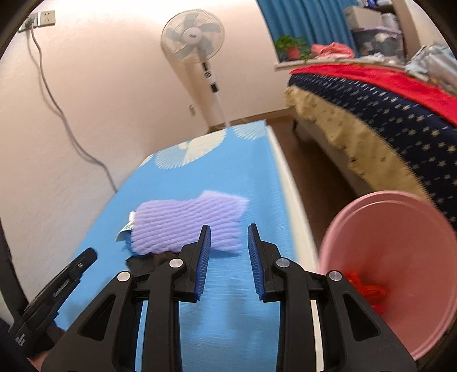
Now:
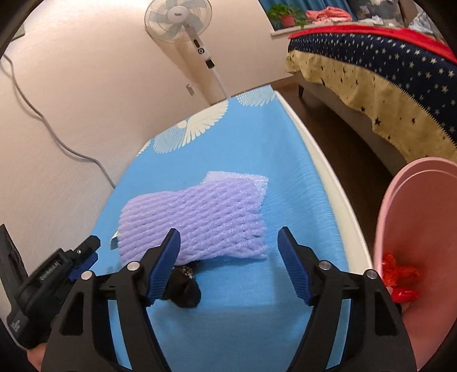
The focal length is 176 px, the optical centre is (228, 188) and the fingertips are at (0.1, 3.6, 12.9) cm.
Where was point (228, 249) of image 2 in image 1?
[214, 243]
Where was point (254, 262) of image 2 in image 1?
[232, 255]
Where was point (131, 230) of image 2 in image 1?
[144, 224]
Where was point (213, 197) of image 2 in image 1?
[207, 208]
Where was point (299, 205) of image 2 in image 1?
[268, 219]
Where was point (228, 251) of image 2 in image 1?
[213, 245]
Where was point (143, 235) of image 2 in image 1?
[153, 228]
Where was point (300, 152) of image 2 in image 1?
[274, 182]
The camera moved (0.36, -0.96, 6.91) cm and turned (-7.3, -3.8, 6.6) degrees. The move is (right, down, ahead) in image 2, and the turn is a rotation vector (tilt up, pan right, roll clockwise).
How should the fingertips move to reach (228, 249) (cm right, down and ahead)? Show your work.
In image 1: (214, 243)
Lens distortion: small
With the camera's turn undone = (214, 243) rotated by (7.3, 3.8, -6.6) degrees = (231, 220)
Disparity in y = 220 - 249 = -29 px
Pixels from centre = 220 - 188 = 32 px
Depth = (focal length * move down - pixels from centre * move ahead) / disparity = (176 * (-0.96) - 32 * 6.91) / (-29) = (-168.96 - 221.12) / (-29) = -390.08 / (-29) = 13.5 cm
Right of the camera: about 0.0 cm
Down from the camera: about 4.8 cm
Offset = (right, down, depth) - fingertips = (0.0, 4.8, 13.5) - (0.1, 3.6, 12.9) = (-0.1, 1.2, 0.6) cm
Would closing now pinch that exact spot? maybe
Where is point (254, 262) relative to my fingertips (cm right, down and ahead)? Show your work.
In image 1: (232, 255)
Lens distortion: small
With the camera's turn undone = (232, 255) rotated by (7.3, 3.8, -6.6) degrees = (249, 229)
Disparity in y = 229 - 262 = -33 px
Pixels from centre = 229 - 188 = 41 px
Depth = (focal length * move down - pixels from centre * move ahead) / disparity = (176 * (-0.96) - 41 * 6.91) / (-33) = (-168.96 - 283.31) / (-33) = -452.27 / (-33) = 13.7 cm
Right of the camera: about 2.2 cm
Down from the camera: about 6.2 cm
Offset = (right, down, depth) - fingertips = (2.2, 6.2, 13.7) - (0.1, 3.6, 12.9) = (2.1, 2.6, 0.8) cm
Would closing now pinch that exact spot? no
